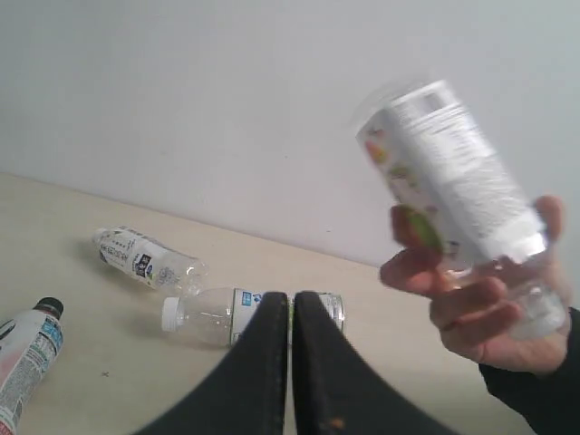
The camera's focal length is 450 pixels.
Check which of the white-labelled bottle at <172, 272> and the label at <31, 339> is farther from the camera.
the white-labelled bottle
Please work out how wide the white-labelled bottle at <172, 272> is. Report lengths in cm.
6.1 cm
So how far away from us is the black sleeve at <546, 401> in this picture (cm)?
30.2 cm
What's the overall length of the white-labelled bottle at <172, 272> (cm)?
18.0 cm
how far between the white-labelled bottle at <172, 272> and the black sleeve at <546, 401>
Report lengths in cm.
46.9 cm
